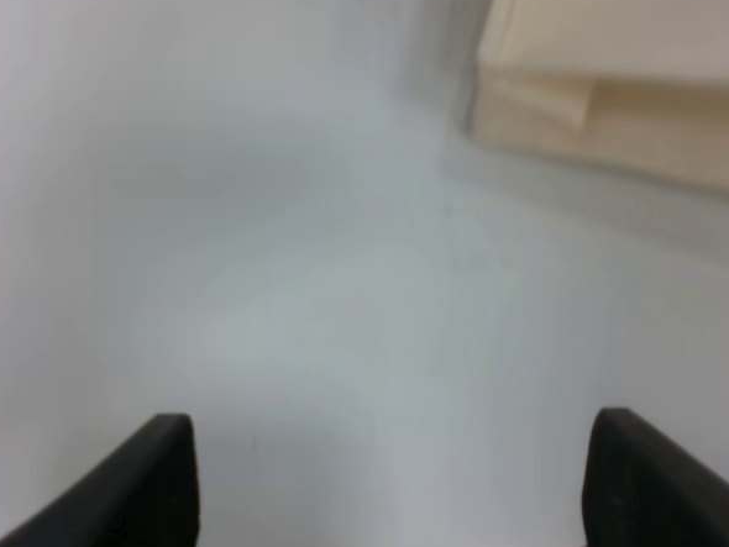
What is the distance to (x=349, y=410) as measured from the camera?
294mm

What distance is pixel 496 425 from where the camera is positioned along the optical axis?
0.294 m

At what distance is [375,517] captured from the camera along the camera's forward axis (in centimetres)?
29.2

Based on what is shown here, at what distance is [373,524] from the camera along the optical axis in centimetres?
29.2
